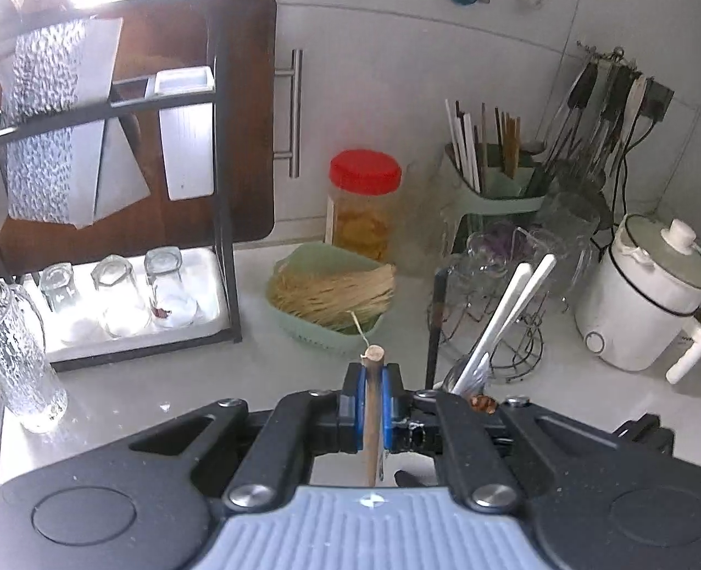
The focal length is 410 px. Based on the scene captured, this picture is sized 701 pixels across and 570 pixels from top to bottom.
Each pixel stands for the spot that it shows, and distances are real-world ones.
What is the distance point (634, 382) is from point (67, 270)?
0.786 meters

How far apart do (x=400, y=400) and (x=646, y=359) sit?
57.6 cm

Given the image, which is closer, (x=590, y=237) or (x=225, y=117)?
(x=225, y=117)

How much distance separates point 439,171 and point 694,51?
78.0 cm

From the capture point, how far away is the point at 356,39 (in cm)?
44.4

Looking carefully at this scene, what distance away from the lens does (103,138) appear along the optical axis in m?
0.284

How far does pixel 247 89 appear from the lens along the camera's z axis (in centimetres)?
41.1

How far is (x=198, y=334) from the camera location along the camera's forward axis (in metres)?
0.461

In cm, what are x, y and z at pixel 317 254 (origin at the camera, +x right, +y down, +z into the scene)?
(-4.3, -4.0, 53.4)

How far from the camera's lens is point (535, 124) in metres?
0.624

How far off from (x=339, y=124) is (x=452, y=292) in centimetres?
26.3

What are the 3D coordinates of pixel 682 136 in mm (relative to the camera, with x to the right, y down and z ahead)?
(886, -400, 785)

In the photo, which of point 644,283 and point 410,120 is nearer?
point 644,283

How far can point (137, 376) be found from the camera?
1.391ft

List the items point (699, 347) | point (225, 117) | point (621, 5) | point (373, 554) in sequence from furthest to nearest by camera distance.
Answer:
point (621, 5), point (699, 347), point (225, 117), point (373, 554)

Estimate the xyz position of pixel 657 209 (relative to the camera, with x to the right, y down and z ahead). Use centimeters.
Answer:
(90.7, -22.2, 96.2)

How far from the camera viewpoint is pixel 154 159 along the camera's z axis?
0.332m

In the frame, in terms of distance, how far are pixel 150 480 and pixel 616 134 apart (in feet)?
2.381

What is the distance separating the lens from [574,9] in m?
0.480

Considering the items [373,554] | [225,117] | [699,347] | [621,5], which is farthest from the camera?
[621,5]

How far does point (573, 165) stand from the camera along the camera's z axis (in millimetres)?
625

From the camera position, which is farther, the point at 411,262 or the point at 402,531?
the point at 411,262

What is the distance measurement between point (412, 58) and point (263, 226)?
29.4cm
